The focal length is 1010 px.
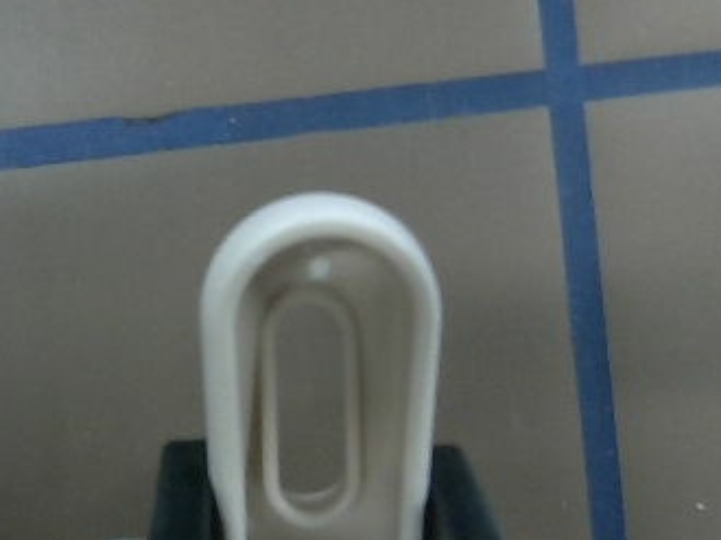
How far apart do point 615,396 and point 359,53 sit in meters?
0.115

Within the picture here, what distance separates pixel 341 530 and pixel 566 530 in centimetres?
14.7

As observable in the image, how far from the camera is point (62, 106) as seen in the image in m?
0.245

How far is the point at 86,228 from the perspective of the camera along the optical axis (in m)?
0.248

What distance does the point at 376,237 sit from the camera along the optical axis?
0.440ft

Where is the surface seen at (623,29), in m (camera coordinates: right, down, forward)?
(0.069, -0.064, 0.280)

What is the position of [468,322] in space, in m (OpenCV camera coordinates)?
(0.028, 0.014, 0.273)

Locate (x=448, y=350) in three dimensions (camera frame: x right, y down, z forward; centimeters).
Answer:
(2.3, 2.1, 27.2)

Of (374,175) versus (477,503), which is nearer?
(477,503)

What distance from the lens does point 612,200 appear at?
28.1 cm

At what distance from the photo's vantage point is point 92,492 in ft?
0.824

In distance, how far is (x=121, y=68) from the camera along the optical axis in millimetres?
248

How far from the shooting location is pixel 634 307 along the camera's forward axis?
28.4 cm

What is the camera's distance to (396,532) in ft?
0.477

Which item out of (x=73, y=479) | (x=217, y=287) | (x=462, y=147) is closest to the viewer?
(x=217, y=287)

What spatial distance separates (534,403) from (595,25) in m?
0.102

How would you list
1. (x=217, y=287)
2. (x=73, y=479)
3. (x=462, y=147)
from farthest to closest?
1. (x=462, y=147)
2. (x=73, y=479)
3. (x=217, y=287)

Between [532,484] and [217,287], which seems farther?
[532,484]

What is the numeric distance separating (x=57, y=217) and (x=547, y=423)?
0.460ft

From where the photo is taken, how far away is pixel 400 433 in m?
0.141

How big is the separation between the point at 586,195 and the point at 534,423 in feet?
0.205

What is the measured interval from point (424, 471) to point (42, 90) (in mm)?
153
